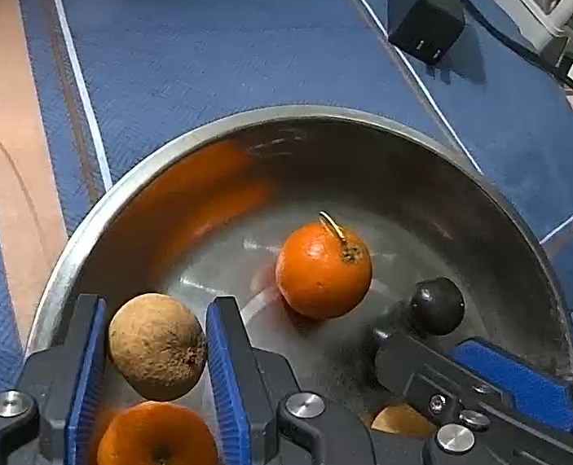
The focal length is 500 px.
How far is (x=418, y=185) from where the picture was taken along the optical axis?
0.226 meters

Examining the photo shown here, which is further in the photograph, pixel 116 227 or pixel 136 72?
pixel 136 72

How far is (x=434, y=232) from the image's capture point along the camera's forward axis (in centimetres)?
23.3

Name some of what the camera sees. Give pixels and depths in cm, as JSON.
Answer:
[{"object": "steel bowl", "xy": [346, 117], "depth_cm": 20.6}, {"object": "black adapter", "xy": [425, 9], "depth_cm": 27.5}, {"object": "round brown fruit", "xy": [158, 351], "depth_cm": 11.2}]

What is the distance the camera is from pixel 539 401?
14.3cm

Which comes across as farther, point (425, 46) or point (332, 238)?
point (425, 46)

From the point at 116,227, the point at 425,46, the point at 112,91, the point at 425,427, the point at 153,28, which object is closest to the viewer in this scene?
the point at 116,227

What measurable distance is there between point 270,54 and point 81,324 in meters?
0.191

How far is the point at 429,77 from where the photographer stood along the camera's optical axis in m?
0.300

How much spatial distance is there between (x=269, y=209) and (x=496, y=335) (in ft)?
0.426

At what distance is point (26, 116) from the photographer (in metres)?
0.177

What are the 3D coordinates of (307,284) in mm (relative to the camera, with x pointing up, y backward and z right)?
(-18, -177, 8)

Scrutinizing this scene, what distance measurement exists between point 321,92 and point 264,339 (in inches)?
5.22

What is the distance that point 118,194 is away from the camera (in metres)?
0.152

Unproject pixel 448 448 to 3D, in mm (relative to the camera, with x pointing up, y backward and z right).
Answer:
(-36, -77, 29)

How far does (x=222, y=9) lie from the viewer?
253 mm

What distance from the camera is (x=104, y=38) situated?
212 mm

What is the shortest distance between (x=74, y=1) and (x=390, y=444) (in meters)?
0.238
